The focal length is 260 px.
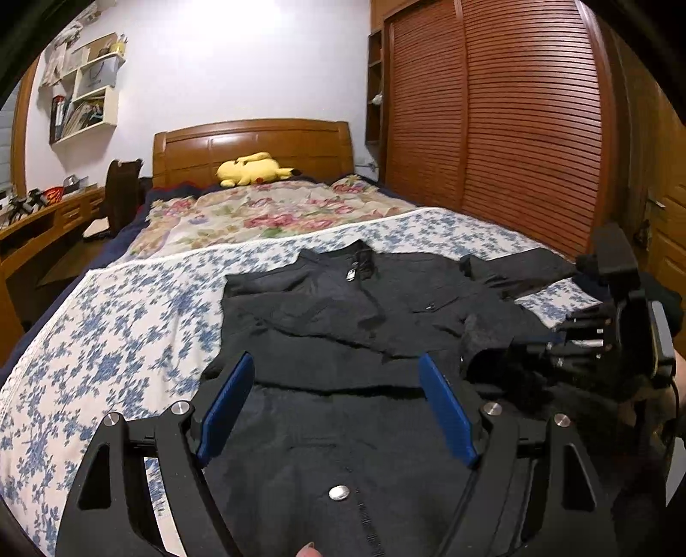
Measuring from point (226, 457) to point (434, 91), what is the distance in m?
1.530

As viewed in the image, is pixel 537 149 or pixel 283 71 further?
pixel 283 71

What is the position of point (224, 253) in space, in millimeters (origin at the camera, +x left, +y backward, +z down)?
(280, -619, -90)

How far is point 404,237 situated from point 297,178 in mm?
1016

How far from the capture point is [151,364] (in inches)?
10.99

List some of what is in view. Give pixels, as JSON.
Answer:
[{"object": "blue-flowered bedspread", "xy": [107, 309]}]

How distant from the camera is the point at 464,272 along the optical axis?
20.87 inches

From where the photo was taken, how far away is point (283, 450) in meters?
0.196

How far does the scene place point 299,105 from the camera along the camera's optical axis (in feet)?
5.006

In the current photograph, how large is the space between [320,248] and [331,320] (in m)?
0.339

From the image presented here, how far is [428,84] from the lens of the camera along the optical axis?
39.91 inches

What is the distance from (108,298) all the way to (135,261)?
211 millimetres

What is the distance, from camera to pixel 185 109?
122.7 cm

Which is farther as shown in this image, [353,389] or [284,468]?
[353,389]

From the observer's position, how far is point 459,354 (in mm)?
293

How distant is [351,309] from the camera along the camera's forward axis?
0.390 meters

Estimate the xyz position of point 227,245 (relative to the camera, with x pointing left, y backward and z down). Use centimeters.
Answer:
(29.6, -66.7, -12.0)

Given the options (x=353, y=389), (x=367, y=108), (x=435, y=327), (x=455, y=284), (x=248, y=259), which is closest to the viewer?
(x=353, y=389)
